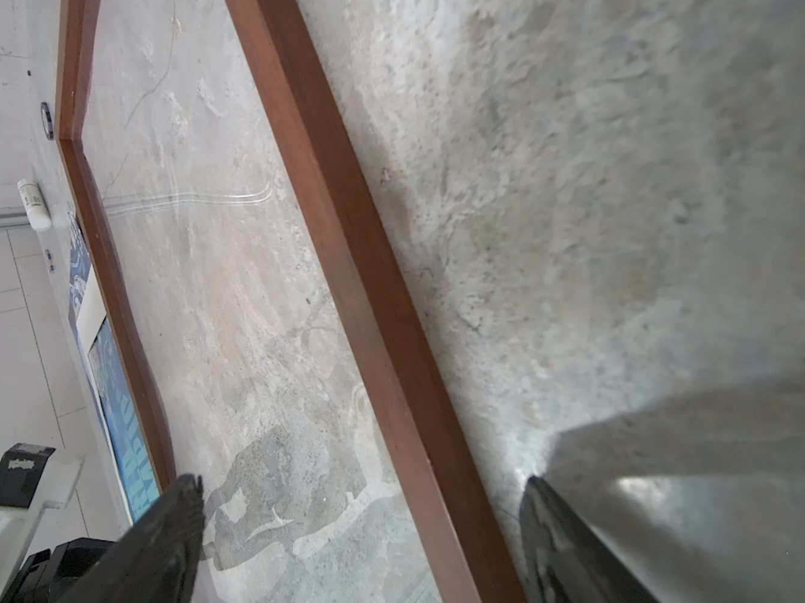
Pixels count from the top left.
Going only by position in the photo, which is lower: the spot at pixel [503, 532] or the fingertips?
In the photo, the spot at pixel [503, 532] appears lower than the fingertips.
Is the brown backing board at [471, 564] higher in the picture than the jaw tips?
No.
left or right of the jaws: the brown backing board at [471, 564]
Relative to the gripper, the brown backing board at [471, 564] is on the right.
